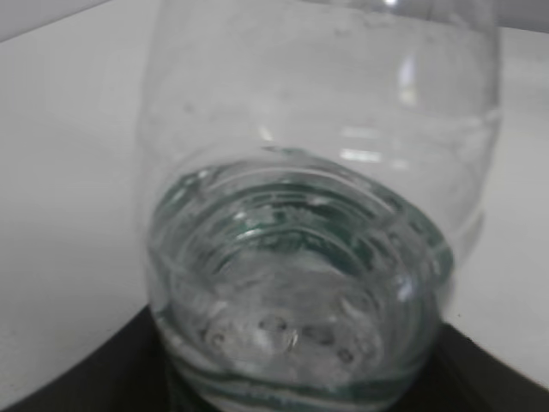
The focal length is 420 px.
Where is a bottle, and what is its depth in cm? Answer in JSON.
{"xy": [317, 172], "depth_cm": 27.1}
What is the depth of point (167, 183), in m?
0.26
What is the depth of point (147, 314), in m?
0.10
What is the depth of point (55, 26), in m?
0.45
